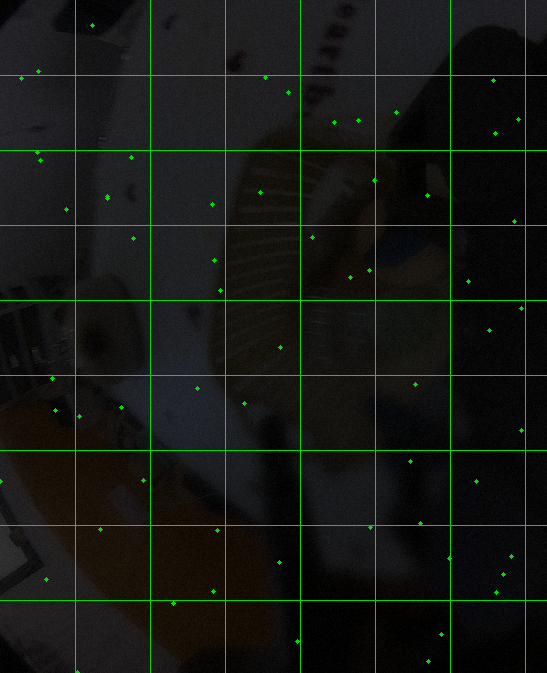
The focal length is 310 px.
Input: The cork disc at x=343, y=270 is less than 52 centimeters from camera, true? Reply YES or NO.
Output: YES
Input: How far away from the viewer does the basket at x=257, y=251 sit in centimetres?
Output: 20.6
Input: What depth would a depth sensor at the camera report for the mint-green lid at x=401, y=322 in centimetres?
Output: 20.7
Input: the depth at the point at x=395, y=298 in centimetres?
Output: 20.2
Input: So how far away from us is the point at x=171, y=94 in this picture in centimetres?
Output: 27.4
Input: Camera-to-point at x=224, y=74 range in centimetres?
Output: 23.6
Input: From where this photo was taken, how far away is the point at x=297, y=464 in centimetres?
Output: 35.9
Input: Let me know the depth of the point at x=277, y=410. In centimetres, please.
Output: 22.8
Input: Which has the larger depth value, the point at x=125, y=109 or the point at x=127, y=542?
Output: point at x=127, y=542
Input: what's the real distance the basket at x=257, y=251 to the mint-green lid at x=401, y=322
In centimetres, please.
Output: 11.0
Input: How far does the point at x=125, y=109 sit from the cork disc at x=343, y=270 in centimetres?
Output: 39.6
